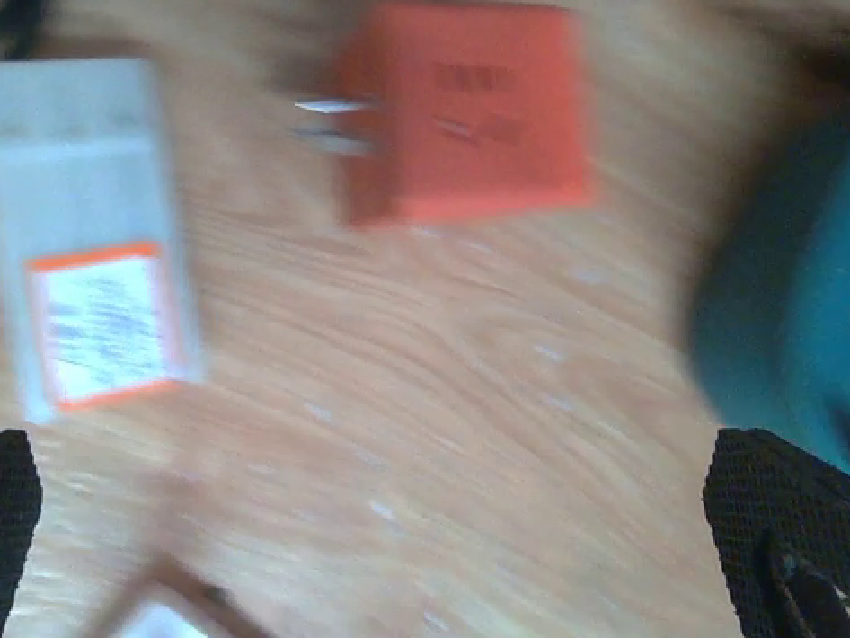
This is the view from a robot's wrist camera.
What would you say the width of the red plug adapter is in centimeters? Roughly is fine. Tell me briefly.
The red plug adapter is roughly 7 cm across.

